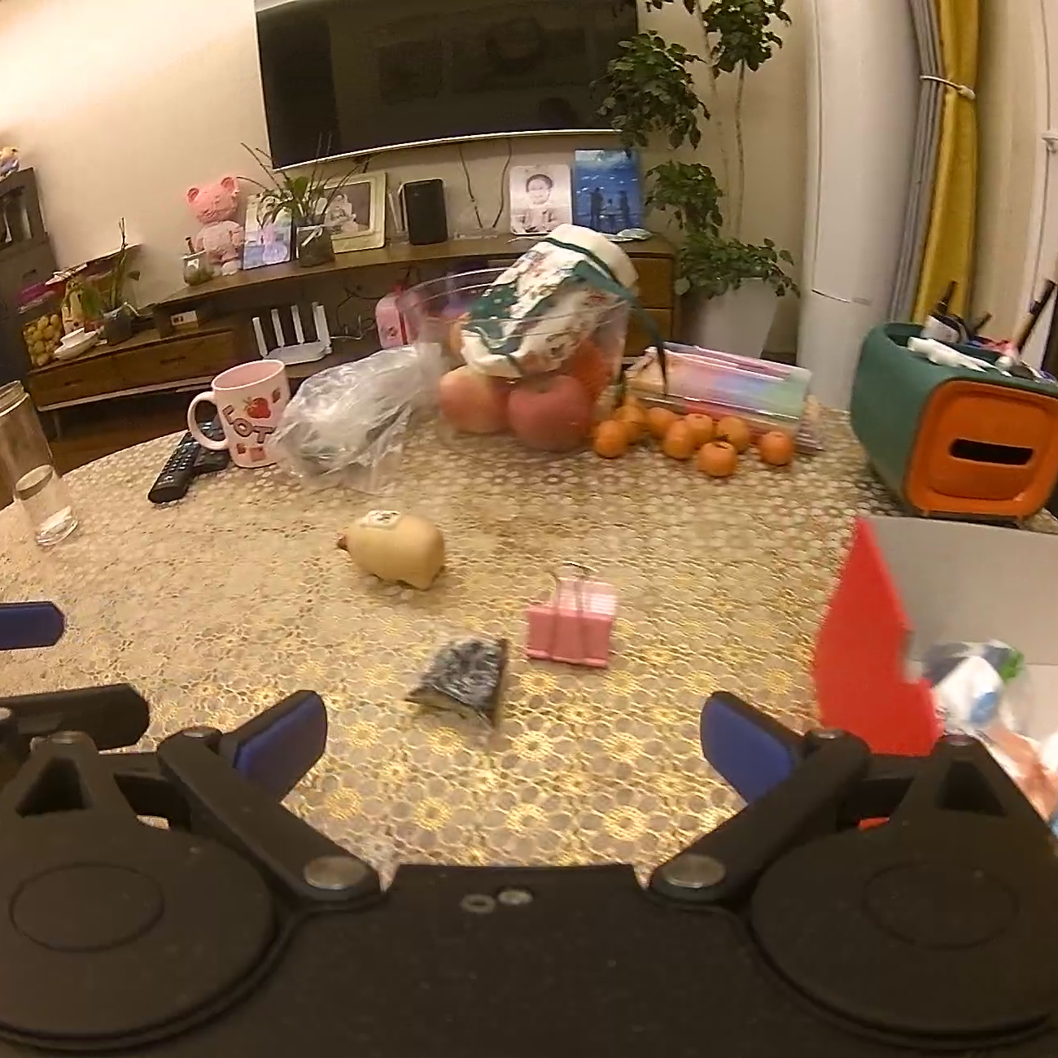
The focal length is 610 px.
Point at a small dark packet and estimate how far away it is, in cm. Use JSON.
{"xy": [463, 680], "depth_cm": 32.8}
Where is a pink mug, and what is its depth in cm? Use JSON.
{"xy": [246, 416], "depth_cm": 55.5}
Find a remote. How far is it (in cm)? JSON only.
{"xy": [185, 469], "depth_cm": 57.6}
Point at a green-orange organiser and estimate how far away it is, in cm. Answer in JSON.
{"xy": [966, 424], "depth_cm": 37.5}
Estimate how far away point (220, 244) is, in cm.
174.5
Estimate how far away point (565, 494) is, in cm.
51.0
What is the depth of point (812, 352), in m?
1.514
